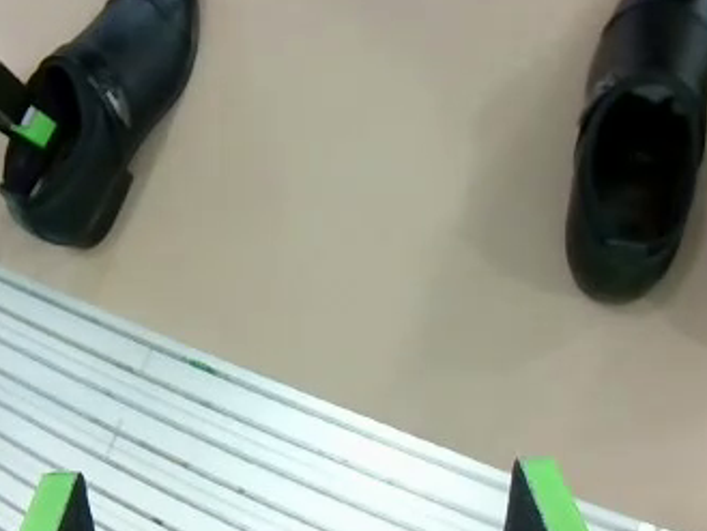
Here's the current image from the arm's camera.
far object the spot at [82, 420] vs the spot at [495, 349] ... spot at [82, 420]
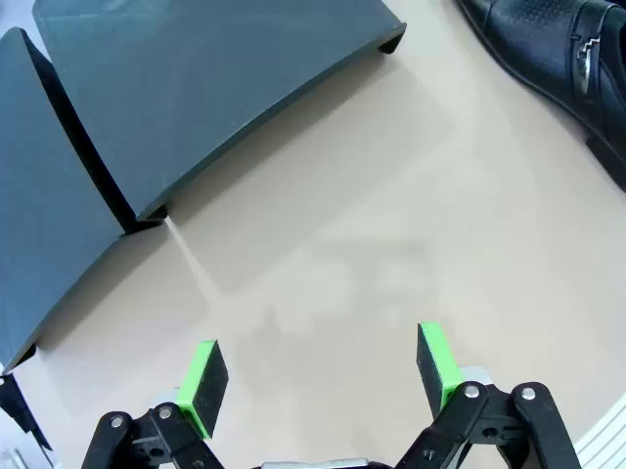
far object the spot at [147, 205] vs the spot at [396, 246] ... spot at [396, 246]
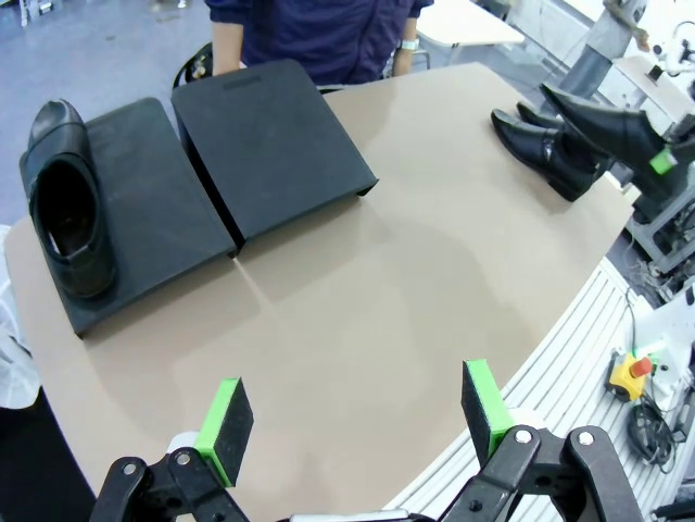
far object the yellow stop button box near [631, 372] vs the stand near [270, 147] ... yellow stop button box
